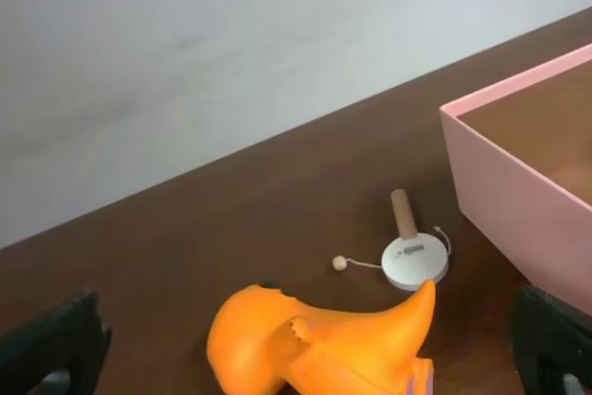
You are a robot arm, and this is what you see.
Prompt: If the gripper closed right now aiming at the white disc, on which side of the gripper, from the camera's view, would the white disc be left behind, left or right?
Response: Right

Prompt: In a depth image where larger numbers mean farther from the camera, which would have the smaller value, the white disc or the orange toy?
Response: The orange toy

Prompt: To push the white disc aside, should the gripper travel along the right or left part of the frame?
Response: Right

